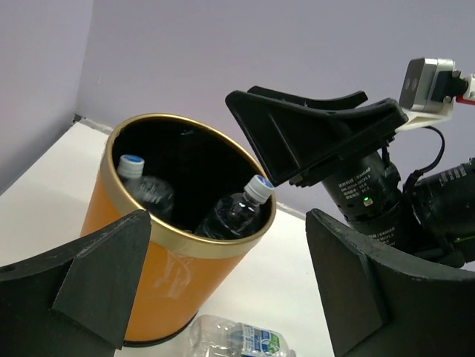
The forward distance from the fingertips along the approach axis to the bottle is 0.6 cm.
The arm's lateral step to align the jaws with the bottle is 0.5 cm right.
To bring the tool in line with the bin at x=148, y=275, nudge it left.
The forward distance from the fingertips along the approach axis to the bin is 3.8 cm.
